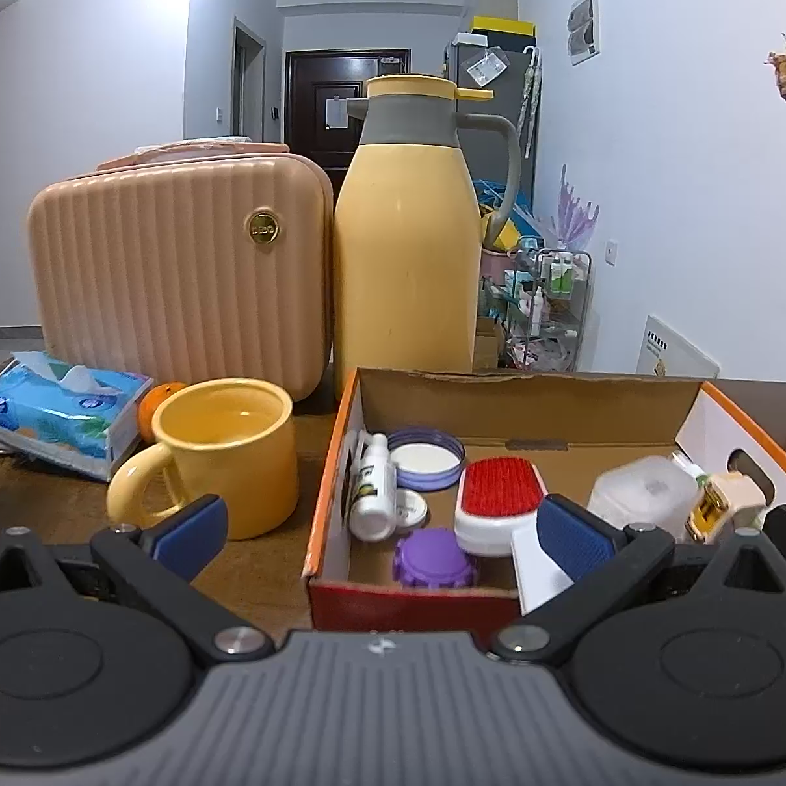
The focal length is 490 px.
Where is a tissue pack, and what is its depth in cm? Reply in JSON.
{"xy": [69, 416], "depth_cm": 32.2}
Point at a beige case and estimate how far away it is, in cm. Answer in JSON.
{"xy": [159, 275], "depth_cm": 39.3}
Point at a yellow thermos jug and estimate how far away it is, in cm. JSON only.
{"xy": [409, 234], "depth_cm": 39.0}
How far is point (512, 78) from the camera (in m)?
2.45
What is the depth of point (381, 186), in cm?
38.3
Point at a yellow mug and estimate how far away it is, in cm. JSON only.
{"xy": [214, 419], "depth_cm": 34.9}
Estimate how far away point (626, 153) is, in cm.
149.9
